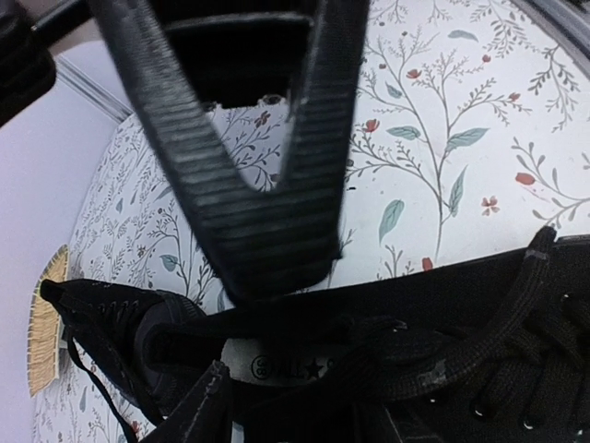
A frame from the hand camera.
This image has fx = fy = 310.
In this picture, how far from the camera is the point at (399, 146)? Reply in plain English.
18.5 cm, roughly.
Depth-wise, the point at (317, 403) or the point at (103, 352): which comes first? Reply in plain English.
That's the point at (317, 403).
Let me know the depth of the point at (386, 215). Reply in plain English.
It's roughly 17.0 cm from the lens.
